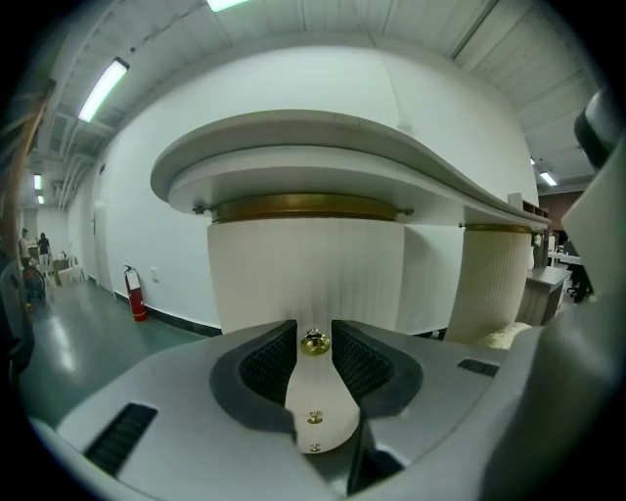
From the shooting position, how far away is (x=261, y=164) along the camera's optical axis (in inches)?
3.47

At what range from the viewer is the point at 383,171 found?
0.103 meters

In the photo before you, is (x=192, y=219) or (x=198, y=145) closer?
(x=198, y=145)

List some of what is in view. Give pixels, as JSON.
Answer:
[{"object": "knob", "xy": [313, 341]}]

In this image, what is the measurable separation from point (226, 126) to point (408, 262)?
2.639ft

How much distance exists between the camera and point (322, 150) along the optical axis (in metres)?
0.092

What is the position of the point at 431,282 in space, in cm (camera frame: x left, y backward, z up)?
(-63.0, -66.8, -18.5)

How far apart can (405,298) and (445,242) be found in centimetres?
38.1

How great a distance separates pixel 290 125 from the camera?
0.073 m

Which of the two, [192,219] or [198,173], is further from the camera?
[192,219]

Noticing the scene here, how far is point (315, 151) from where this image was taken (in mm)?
92

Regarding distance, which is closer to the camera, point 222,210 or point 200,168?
point 200,168

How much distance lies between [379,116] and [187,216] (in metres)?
1.262

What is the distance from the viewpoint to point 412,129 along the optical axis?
0.621 meters

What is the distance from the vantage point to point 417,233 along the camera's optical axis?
65.2cm

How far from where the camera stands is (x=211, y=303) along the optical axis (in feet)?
2.523

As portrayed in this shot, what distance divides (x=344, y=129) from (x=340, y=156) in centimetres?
1.9

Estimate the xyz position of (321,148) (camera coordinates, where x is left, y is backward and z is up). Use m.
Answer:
(-0.004, -0.092, 0.070)
